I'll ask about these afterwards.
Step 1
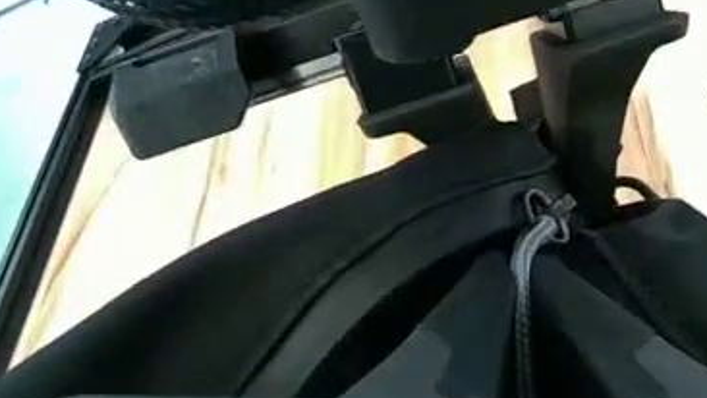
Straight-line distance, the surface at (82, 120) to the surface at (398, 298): 52 cm.
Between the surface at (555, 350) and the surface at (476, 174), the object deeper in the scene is the surface at (476, 174).
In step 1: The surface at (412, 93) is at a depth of 15 cm.
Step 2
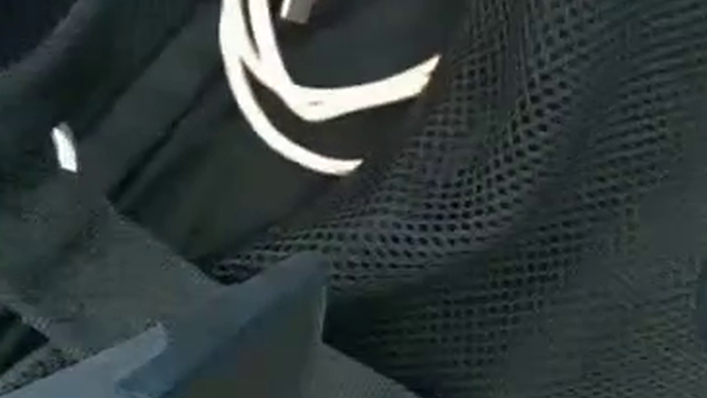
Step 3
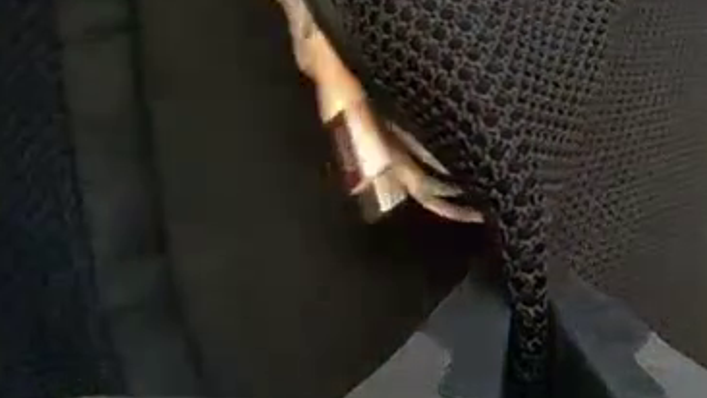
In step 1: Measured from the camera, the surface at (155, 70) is 15 cm away.
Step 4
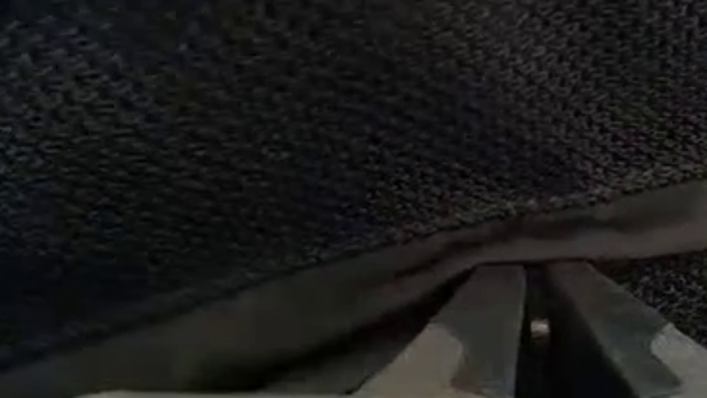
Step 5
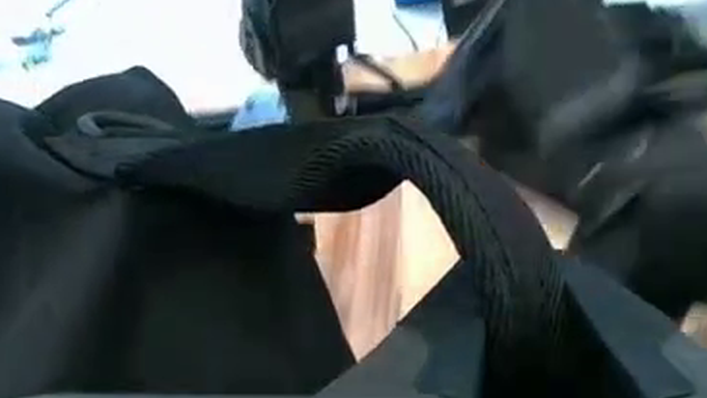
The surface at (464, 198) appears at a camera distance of 9 cm.
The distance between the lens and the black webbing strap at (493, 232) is 8 cm.
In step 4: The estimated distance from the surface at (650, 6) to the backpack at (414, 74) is 4 cm.
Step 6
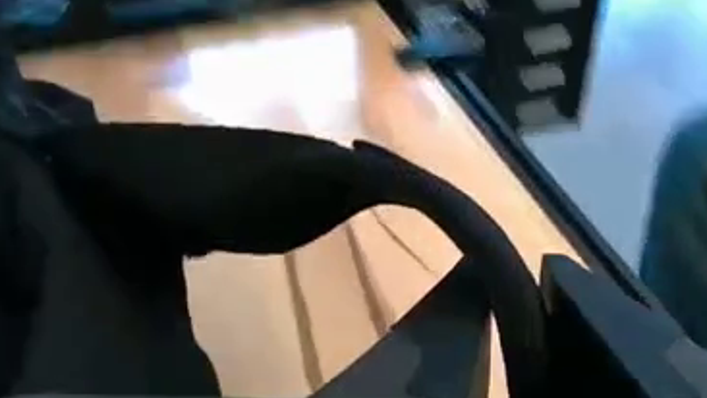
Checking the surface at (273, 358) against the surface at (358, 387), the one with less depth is the surface at (358, 387).
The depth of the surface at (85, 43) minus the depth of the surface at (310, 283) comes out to 20 cm.
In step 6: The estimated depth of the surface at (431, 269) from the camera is 32 cm.
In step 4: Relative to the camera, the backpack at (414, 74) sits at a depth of 10 cm.
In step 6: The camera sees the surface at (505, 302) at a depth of 8 cm.
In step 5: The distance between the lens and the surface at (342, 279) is 46 cm.
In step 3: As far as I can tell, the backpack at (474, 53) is 9 cm from the camera.
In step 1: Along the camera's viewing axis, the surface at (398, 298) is 12 cm out.
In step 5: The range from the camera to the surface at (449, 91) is 28 cm.
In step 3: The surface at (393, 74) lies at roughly 9 cm from the camera.
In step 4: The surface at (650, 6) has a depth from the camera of 9 cm.
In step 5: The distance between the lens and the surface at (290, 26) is 46 cm.
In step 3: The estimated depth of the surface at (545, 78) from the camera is 10 cm.
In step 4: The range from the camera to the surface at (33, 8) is 10 cm.
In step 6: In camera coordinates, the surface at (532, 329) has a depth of 8 cm.
